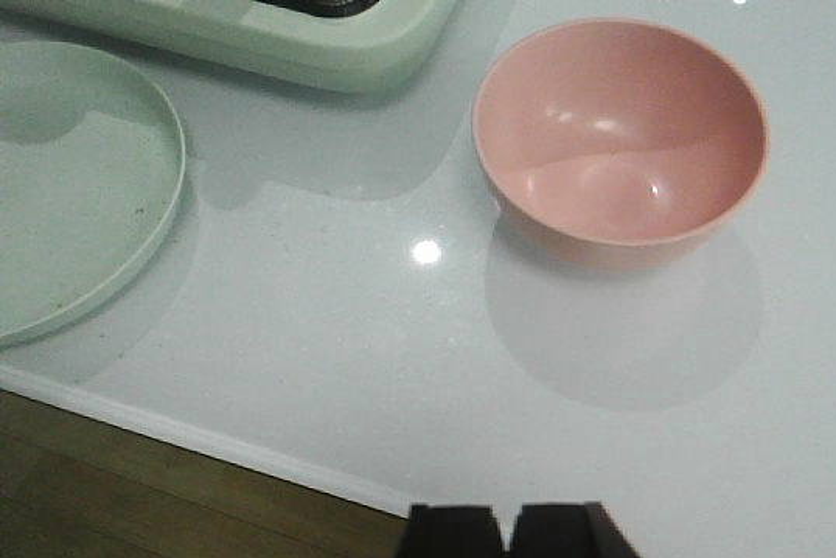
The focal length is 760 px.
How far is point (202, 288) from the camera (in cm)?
37.2
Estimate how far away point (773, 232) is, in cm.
40.1
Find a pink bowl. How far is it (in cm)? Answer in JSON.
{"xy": [619, 129], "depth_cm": 39.2}
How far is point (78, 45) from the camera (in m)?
0.411
